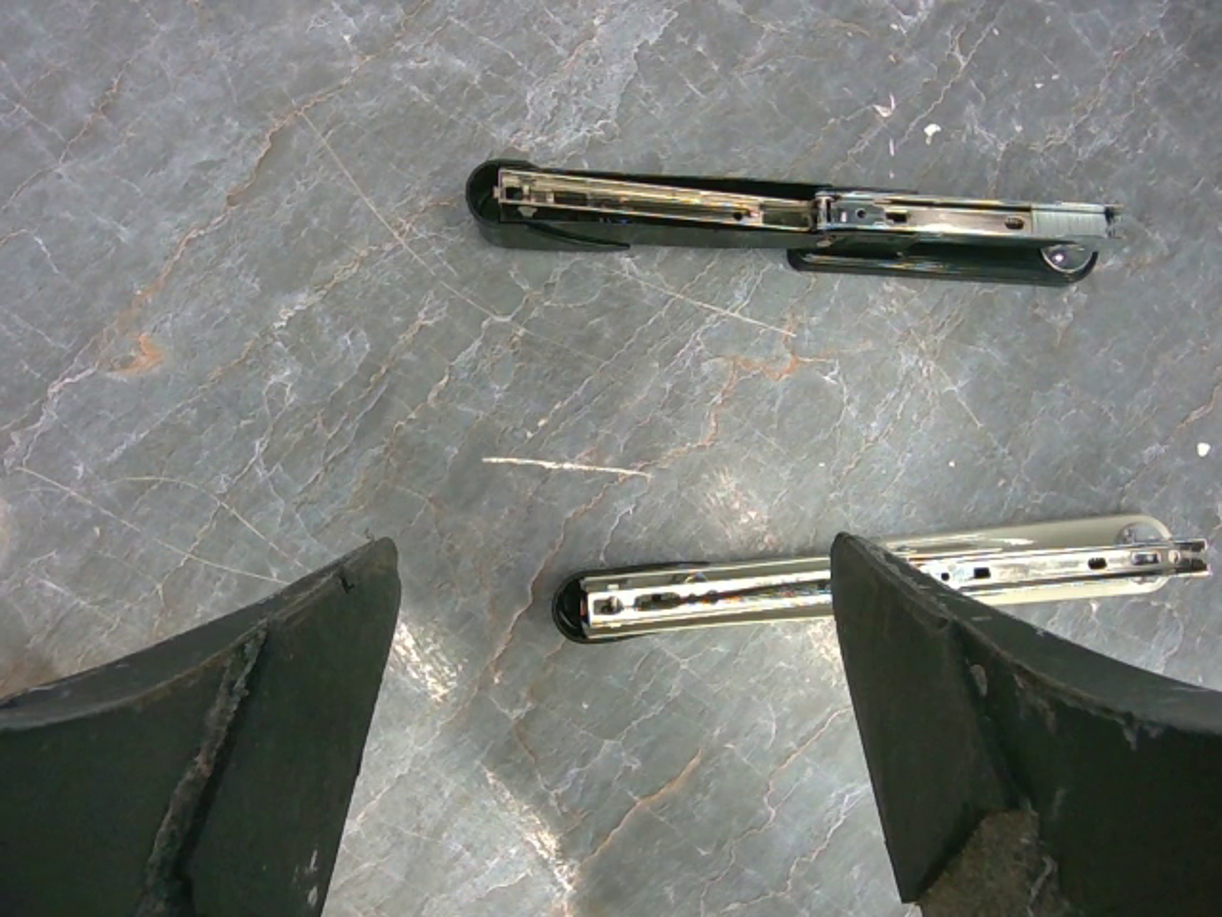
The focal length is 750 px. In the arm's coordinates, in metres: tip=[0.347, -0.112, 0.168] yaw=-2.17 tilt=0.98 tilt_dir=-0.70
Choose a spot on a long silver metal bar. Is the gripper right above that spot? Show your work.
Long silver metal bar: at (1114, 554)
Spot straight below the gripper: (559, 549)
Gap right in the image ≈ 0.235 m
Gap up in the image ≈ -0.005 m
Image right, in the arm's axes = (cos(yaw), sin(yaw)) = (cos(-2.17), sin(-2.17)) = (-0.564, -0.826)
Image up, in the arm's axes = (-sin(yaw), cos(yaw)) = (0.826, -0.564)
Move = gap right × image right + gap up × image up = 0.235 × (-0.564, -0.826) + (-0.005) × (0.826, -0.564) = (-0.137, -0.191) m
New position = tip + move = (0.347, -0.112) + (-0.137, -0.191) = (0.210, -0.303) m
Length of the move = √((-0.137)² + (-0.191)²) = 0.235 m
Lined up (within 0.02 m)? 0.235 ≥ 0.02, so no
